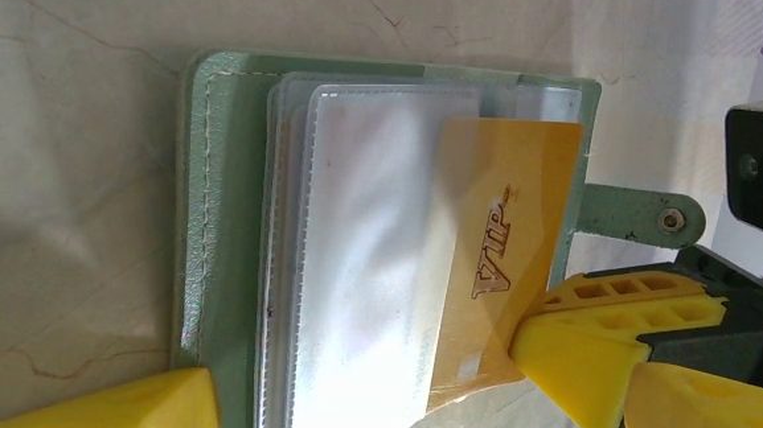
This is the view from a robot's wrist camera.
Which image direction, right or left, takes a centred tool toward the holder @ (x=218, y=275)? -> Left.
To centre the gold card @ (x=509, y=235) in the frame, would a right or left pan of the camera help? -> Right.
